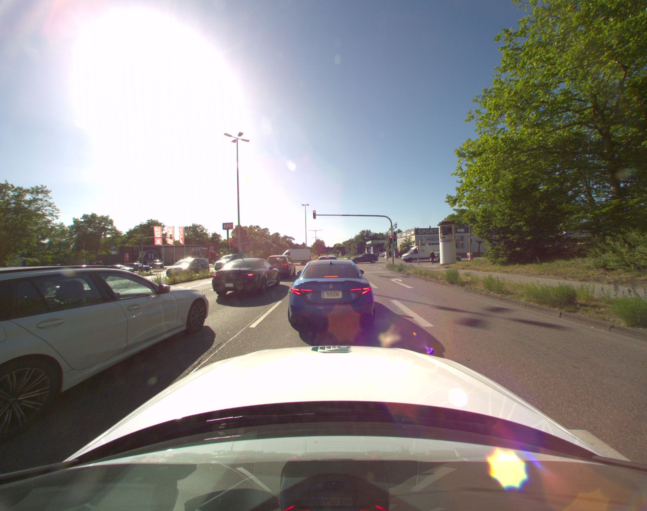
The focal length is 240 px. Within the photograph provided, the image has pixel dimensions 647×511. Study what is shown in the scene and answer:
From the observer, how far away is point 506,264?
15.0 m

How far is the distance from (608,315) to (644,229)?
7098 mm

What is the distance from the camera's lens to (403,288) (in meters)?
10.8

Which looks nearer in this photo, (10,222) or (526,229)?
(526,229)

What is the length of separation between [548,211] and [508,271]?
4142mm

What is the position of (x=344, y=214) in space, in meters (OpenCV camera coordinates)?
(1.72, -3.94, 24.77)

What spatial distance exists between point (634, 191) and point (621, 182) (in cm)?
128

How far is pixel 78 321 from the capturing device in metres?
2.64

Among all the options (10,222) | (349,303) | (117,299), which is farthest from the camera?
(10,222)

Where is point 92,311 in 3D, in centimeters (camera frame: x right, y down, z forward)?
(-274, 66, 282)

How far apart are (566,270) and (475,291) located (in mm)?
5367

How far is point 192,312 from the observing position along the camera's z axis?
4.79 m

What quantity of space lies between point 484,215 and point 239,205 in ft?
73.6

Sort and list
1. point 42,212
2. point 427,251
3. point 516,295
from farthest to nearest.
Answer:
point 427,251
point 42,212
point 516,295

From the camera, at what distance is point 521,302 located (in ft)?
22.8

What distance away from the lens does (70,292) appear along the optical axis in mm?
3783

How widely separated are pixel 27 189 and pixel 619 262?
3971 cm

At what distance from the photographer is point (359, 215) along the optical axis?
24.8 m

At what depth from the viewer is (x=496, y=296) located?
8.02 m

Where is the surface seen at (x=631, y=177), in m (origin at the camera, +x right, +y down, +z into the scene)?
(13.50, -3.36, 10.76)

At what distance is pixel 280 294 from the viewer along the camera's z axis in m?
9.54

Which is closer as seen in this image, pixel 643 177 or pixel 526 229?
pixel 643 177

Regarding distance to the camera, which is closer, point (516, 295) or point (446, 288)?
point (516, 295)
